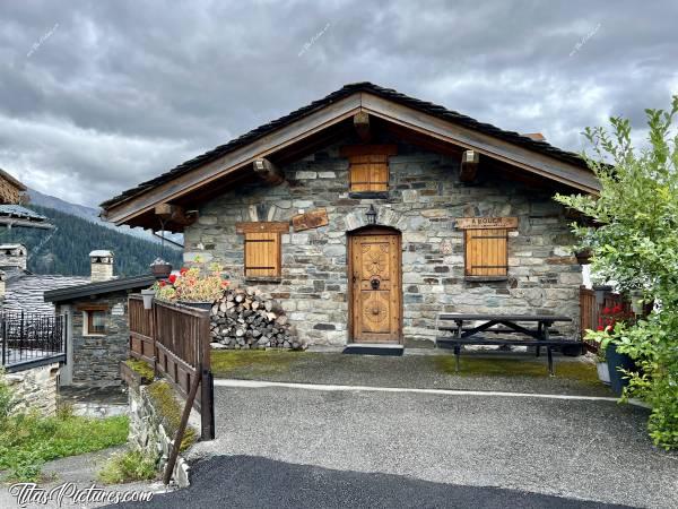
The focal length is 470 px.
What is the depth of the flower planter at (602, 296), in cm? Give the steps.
Edge pixels: (602, 284), (602, 305)
Physical size ≈ 26.8 cm
Size in pixels = 305 - 284 = 21 px
Depth = focal length * physical size / size in pixels = 470 * 26.8 / 21 = 599.8 cm
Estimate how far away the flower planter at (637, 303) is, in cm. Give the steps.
Edge pixels: (636, 289), (637, 315)
Physical size ≈ 25.7 cm
Size in pixels = sqrt((637 - 636)^2 + (315 - 289)^2) = 26 px
Depth = focal length * physical size / size in pixels = 470 * 25.7 / 26 = 464.6 cm
